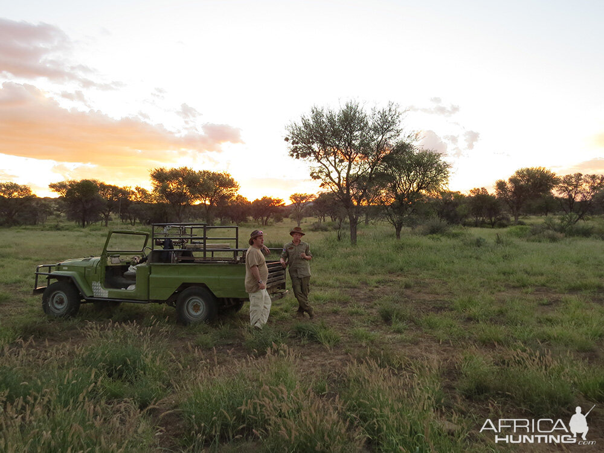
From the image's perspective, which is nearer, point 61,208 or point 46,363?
point 46,363

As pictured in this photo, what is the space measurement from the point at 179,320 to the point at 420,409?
17.7 feet

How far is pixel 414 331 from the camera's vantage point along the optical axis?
24.2ft

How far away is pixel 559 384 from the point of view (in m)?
4.28

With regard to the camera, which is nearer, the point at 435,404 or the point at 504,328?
the point at 435,404

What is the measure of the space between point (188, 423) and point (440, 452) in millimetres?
2227

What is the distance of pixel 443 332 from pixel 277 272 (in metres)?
3.33

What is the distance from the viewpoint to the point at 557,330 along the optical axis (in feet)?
22.6

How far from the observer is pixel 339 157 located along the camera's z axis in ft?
74.4

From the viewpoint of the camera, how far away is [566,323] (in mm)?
7461

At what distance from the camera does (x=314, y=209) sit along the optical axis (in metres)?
66.2

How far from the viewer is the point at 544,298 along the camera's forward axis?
32.7ft

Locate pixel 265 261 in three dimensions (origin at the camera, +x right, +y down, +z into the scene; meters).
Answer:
(-0.67, 0.65, 7.29)

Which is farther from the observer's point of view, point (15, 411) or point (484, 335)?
point (484, 335)

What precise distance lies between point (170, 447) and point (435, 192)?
86.2 feet

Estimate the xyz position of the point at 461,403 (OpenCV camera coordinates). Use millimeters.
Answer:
(1704, 1890, 4211)

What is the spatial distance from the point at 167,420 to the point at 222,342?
2608 millimetres

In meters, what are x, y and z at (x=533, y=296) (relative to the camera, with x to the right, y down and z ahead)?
(5.95, 1.81, 10.14)

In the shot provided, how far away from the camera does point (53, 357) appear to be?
4.69 metres

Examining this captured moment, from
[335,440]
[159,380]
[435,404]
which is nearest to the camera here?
[335,440]

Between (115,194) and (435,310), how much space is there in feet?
206

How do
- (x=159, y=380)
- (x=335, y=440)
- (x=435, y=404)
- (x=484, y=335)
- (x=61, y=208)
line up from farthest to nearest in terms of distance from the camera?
1. (x=61, y=208)
2. (x=484, y=335)
3. (x=159, y=380)
4. (x=435, y=404)
5. (x=335, y=440)

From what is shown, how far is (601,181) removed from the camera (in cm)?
4897
